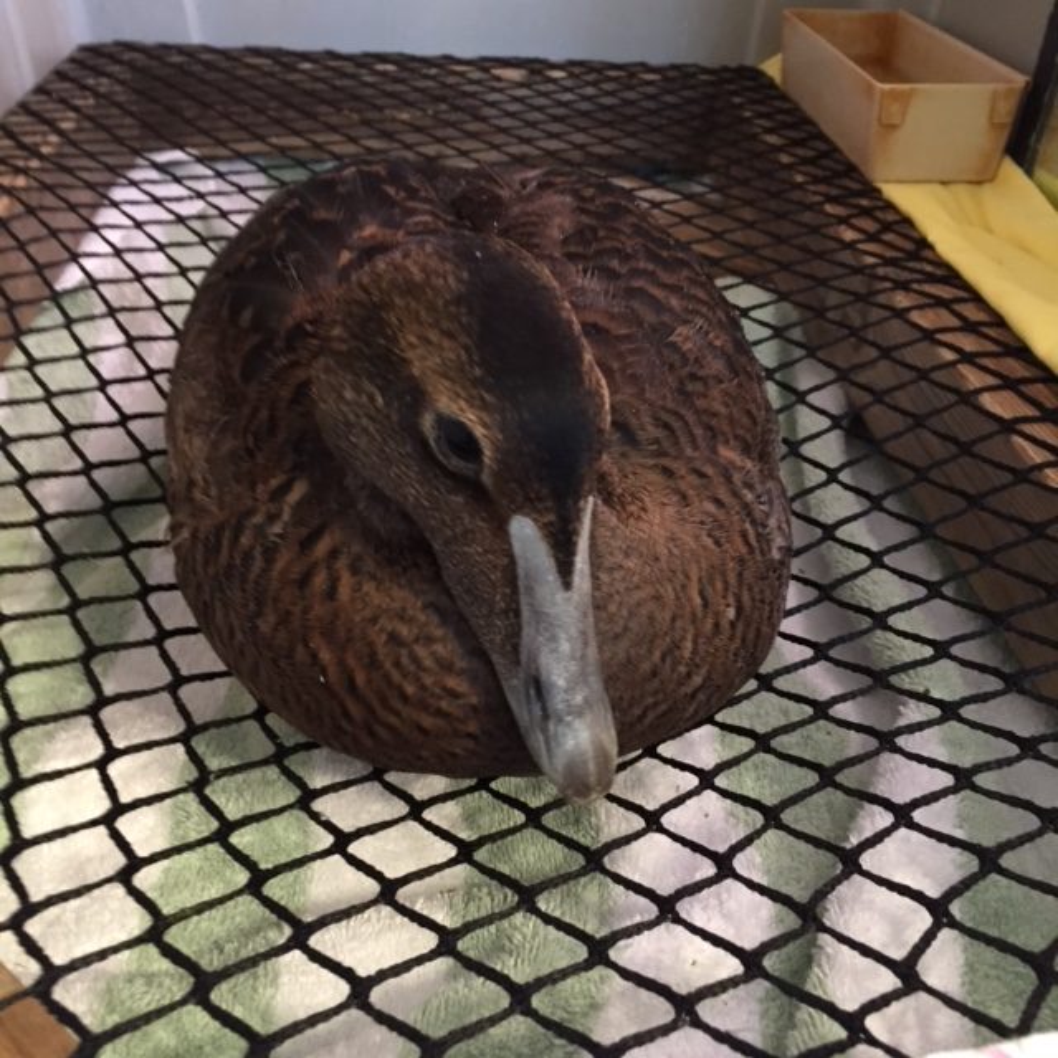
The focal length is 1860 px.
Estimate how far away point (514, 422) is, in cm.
50.9
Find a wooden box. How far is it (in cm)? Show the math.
Location: (900, 93)
Endpoints: (782, 42), (1005, 141)
Apparent size = √((1005 − 782)² + (141 − 42)²) = 244 px
True size ≈ 13.3 cm
Depth = focal length × true size ÷ apparent size = 1860 × 13.3 ÷ 244 = 101.4 cm
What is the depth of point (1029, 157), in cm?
99.3
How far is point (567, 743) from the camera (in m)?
0.540
